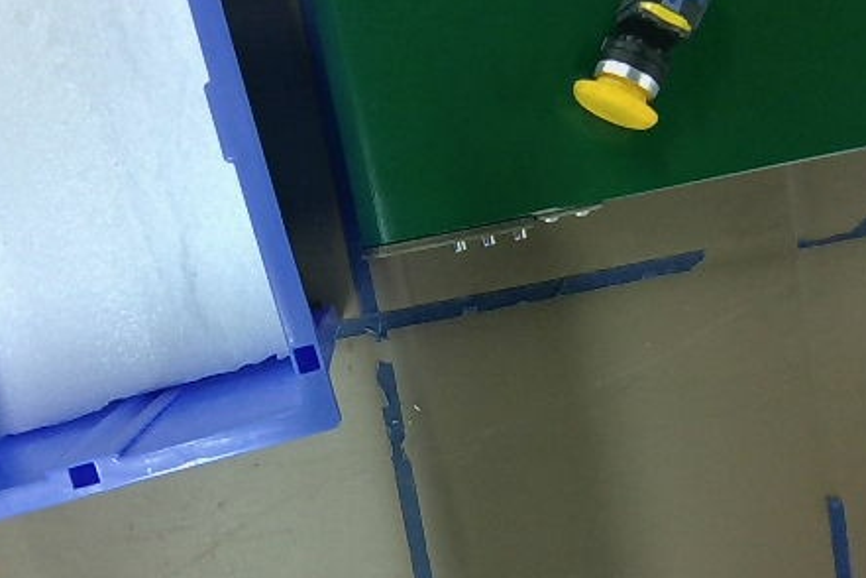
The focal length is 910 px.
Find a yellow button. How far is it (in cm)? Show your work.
Pixel: (621, 101)
Endpoints: (579, 81), (657, 120)
Apparent span = √((657 - 579)² + (120 - 81)²) = 87 px
True span ≈ 3.8 cm
Distance from the camera = focal length × true span / apparent span = 910 × 3.8 / 87 = 39.7 cm
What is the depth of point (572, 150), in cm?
41.3
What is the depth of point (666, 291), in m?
0.502
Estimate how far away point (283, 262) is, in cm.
34.8
